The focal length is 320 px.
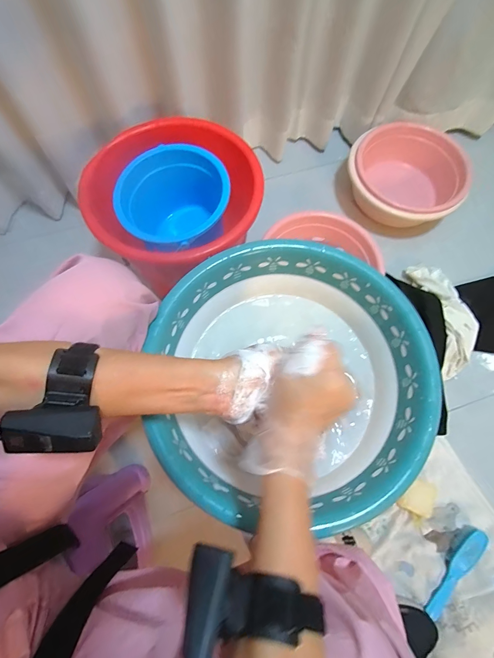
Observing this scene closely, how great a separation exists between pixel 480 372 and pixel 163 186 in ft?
2.934

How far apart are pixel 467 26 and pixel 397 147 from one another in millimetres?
263

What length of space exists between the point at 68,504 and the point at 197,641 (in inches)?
10.94

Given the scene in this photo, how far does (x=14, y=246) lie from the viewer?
3.049ft

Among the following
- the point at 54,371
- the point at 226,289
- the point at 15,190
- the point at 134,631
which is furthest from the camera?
the point at 15,190

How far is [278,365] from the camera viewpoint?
0.991 feet

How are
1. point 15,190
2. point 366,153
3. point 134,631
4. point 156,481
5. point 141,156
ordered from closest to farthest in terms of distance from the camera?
point 134,631, point 141,156, point 156,481, point 15,190, point 366,153

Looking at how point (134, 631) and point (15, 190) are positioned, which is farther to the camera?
point (15, 190)

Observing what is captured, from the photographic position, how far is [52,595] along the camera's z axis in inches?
14.02

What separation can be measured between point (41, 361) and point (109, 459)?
497mm

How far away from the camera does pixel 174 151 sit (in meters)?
0.597

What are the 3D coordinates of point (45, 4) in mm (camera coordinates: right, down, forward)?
(-409, -661, 646)

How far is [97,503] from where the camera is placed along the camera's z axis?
52.4cm

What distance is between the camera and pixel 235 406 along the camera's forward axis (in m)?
0.300

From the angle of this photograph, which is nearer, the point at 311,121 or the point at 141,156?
the point at 141,156

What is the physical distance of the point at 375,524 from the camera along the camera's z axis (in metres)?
0.672

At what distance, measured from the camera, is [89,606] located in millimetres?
361

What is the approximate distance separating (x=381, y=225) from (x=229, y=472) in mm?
797

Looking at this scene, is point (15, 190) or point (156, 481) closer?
point (156, 481)

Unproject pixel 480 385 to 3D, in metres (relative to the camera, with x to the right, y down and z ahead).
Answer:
(0.598, 0.146, 0.812)

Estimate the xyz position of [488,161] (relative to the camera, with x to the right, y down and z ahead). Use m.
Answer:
(0.793, -0.551, 1.042)

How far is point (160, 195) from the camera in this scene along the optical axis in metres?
0.667

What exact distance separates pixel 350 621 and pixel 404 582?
52.7 cm
